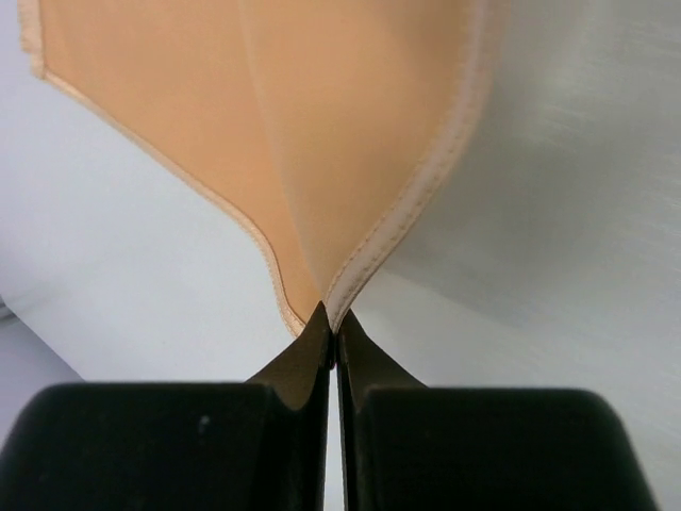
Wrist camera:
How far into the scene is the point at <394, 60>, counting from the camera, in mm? around 121 millimetres
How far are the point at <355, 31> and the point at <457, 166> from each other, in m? around 0.050 metres
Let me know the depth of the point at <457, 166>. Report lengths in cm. around 12.5 centimetres
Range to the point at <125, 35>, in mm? around 184 millimetres
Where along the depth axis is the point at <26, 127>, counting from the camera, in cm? around 29.3 centimetres
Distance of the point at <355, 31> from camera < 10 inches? yes
